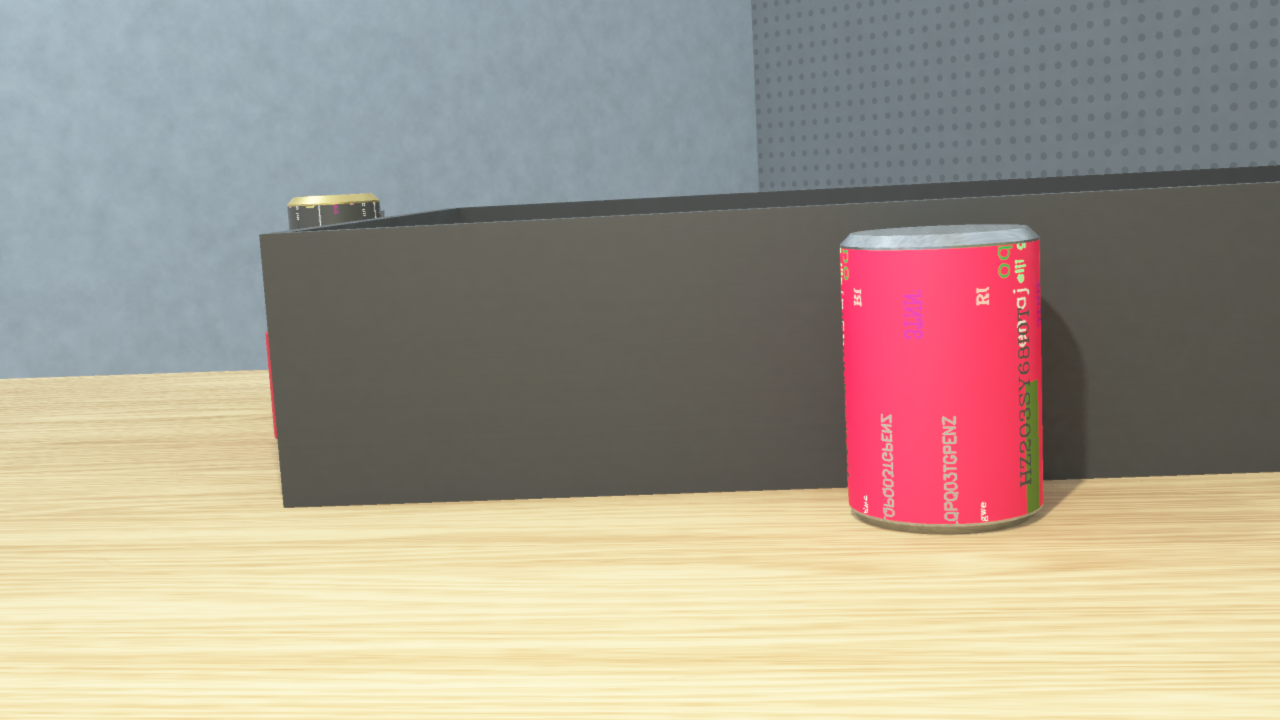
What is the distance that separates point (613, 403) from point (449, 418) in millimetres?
71

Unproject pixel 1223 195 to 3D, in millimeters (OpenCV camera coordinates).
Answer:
(237, -67, 564)

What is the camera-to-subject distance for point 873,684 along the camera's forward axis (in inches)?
14.44

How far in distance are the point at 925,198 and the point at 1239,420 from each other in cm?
40.7

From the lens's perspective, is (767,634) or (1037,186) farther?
(1037,186)

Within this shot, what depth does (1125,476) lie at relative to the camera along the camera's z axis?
0.58m

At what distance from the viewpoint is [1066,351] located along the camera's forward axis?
57.6 centimetres

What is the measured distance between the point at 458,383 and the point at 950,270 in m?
0.22

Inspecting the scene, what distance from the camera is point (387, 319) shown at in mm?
594

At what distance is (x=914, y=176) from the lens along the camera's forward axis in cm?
468.3

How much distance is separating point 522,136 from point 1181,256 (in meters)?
4.00

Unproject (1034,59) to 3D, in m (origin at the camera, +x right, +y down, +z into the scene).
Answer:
(1.222, -0.931, 4.291)

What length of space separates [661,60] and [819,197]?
4001mm

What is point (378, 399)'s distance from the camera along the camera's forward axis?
23.58 inches

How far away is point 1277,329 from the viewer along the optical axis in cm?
57.0

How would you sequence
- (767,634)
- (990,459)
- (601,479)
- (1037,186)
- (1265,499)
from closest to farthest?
(767,634) < (990,459) < (1265,499) < (601,479) < (1037,186)

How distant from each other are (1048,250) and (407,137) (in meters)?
3.77

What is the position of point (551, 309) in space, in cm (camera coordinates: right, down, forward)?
(-3.8, -2.1, 58.8)

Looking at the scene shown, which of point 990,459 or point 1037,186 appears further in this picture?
point 1037,186

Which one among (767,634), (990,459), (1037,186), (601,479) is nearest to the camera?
(767,634)

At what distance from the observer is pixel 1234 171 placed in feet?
3.08

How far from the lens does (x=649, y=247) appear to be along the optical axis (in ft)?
1.91
